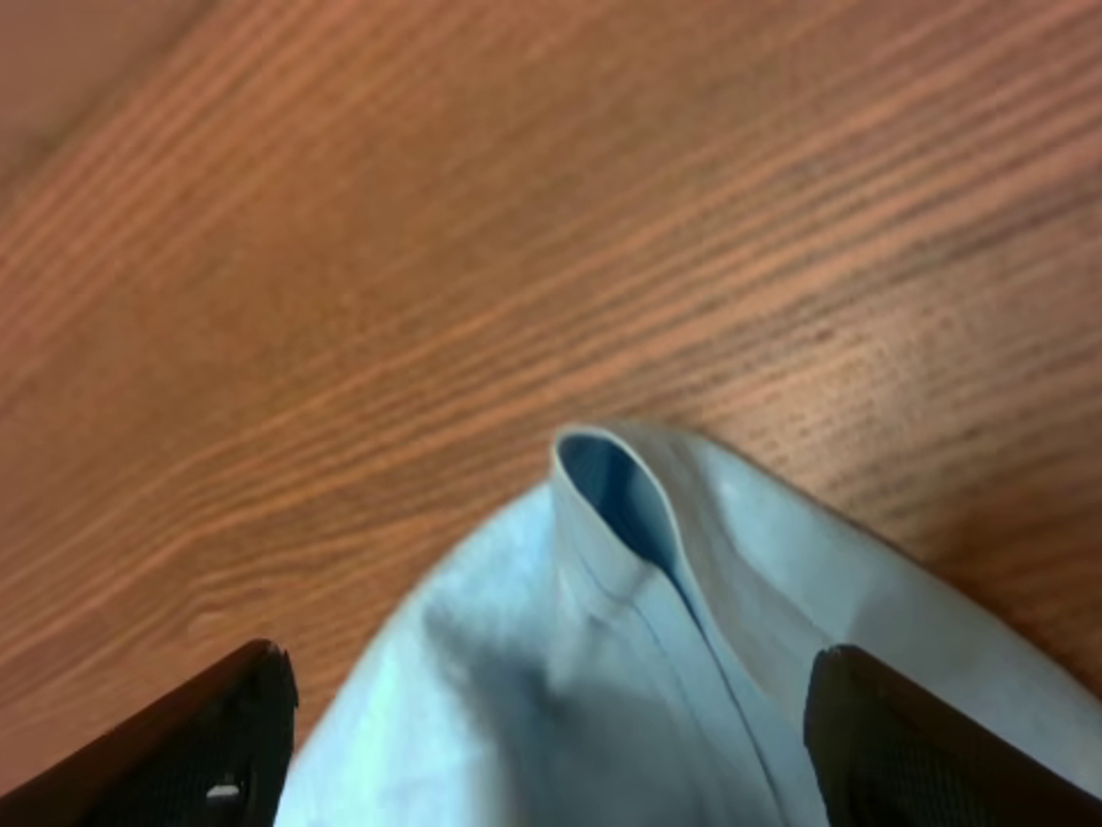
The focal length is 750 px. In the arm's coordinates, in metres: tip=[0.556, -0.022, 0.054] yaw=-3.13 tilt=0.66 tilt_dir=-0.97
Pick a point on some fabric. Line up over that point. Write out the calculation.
Fabric: at (572, 692)
Spot straight below the gripper: (663, 618)
Gap right in the image ≈ -0.020 m
Gap up in the image ≈ -0.017 m
Image right, in the arm's axes = (cos(yaw), sin(yaw)) = (cos(-3.13), sin(-3.13)) = (-1.000, -0.012)
Image up, in the arm's axes = (-sin(yaw), cos(yaw)) = (0.012, -1.000)
Move = gap right × image right + gap up × image up = -0.020 × (-1.000, -0.012) + (-0.017) × (0.012, -1.000) = (0.020, 0.017) m
Target = tip + move = (0.556, -0.022) + (0.020, 0.017) = (0.576, -0.005) m
Distance to move = √(0.020² + 0.017²) = 0.026 m
Already lined up (within 0.02 m)? 0.026 ≥ 0.02, so no
